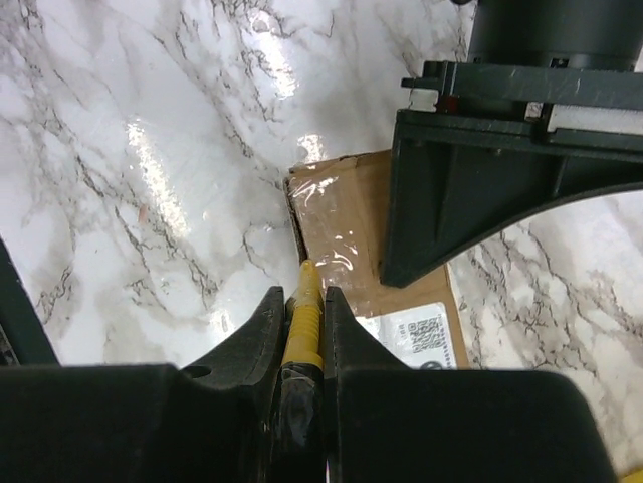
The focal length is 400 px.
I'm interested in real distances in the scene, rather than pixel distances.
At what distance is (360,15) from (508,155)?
17.1cm

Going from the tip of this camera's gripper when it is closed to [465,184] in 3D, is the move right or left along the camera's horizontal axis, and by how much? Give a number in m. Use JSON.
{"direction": "right", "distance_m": 0.063}

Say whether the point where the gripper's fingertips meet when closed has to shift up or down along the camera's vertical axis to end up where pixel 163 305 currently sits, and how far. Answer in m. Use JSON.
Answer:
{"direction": "down", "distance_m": 0.022}

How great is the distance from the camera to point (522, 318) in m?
0.288

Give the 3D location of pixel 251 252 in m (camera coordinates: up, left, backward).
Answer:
(-0.006, 0.050, -0.270)

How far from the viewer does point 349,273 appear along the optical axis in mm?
204

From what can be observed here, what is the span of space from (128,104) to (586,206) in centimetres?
32.8

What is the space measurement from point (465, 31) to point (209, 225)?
22.0 cm

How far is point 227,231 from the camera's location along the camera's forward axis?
26.8cm

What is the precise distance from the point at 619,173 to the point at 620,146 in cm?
2.0

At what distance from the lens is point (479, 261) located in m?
0.282

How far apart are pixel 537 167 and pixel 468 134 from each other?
0.103 ft

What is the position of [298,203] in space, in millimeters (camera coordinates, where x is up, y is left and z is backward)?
(20, 13, -204)

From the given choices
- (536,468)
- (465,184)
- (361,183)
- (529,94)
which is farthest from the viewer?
(361,183)

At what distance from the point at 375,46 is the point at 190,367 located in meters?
0.253

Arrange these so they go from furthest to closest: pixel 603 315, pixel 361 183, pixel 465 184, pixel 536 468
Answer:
1. pixel 603 315
2. pixel 361 183
3. pixel 465 184
4. pixel 536 468

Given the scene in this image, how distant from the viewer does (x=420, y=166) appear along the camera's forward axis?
0.162 meters

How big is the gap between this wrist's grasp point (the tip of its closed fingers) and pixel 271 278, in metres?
0.127

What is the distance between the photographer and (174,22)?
0.835ft

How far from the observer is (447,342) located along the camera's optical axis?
0.206 metres

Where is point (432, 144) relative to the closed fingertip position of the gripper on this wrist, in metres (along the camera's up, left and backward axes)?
(0.059, -0.049, -0.007)

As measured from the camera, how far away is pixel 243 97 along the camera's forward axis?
0.858ft

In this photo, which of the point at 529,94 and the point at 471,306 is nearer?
the point at 529,94

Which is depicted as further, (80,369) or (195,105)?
(195,105)

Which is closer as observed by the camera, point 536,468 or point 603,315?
point 536,468

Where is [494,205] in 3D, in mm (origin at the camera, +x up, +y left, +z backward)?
(15, -70, -160)

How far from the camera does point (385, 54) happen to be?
0.266 metres
